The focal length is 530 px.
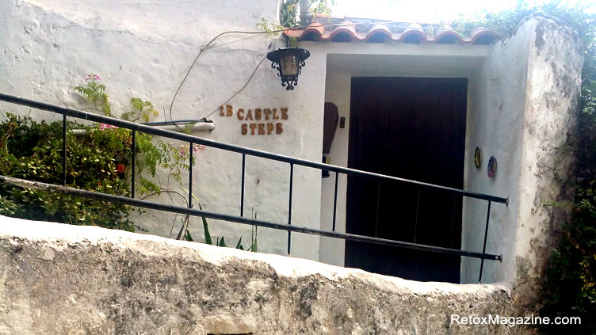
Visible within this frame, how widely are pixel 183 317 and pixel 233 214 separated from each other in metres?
2.25

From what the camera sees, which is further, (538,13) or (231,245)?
(231,245)

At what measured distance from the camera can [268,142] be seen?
520cm

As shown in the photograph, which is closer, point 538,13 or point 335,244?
point 538,13

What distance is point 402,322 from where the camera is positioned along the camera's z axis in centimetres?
354

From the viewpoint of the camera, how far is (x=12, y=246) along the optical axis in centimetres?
256

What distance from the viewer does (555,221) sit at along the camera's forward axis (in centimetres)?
416

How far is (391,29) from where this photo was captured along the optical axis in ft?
17.0

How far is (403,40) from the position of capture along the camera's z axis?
5.03m

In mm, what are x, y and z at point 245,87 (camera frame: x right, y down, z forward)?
(-518, -787, 5211)

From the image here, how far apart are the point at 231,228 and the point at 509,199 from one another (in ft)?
8.30

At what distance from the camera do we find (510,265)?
413 cm

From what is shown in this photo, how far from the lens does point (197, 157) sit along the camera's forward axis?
5168 millimetres

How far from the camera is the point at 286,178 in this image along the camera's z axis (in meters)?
5.15

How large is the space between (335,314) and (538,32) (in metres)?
2.74

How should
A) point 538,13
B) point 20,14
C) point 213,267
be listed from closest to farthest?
point 213,267 → point 538,13 → point 20,14

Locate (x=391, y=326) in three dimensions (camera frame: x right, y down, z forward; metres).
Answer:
(0.62, 1.05, 3.50)

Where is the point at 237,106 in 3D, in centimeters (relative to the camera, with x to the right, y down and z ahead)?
(-60, -60, 520)

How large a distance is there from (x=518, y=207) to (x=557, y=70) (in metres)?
1.16

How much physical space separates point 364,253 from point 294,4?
2768 mm

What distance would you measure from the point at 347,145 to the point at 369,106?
1.63 ft

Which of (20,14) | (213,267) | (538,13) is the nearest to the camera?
(213,267)

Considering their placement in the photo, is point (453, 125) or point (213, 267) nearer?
point (213, 267)
